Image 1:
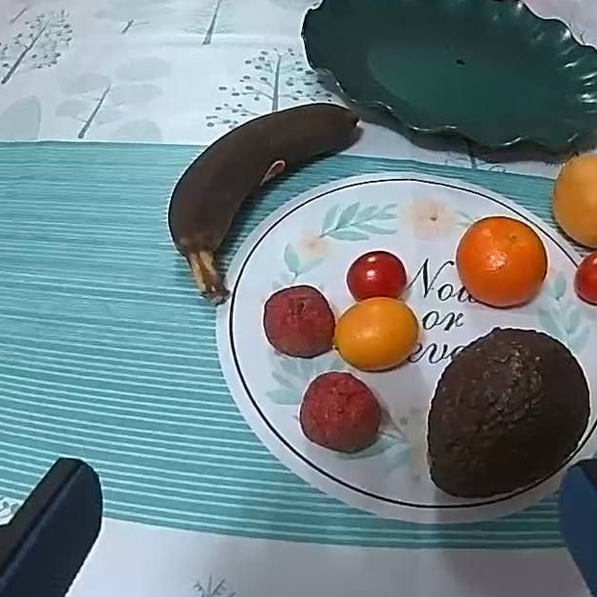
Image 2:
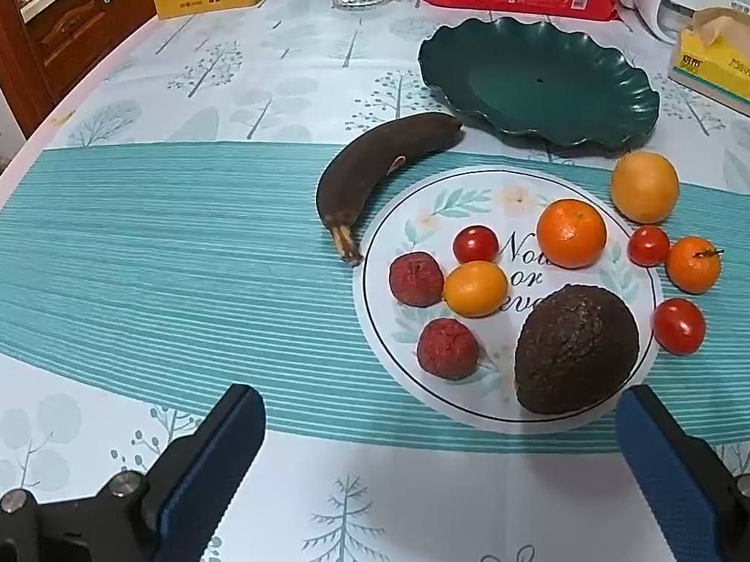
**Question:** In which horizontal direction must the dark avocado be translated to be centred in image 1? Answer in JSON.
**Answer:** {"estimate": "left"}

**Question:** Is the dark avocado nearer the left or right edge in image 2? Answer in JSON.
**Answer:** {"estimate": "right"}

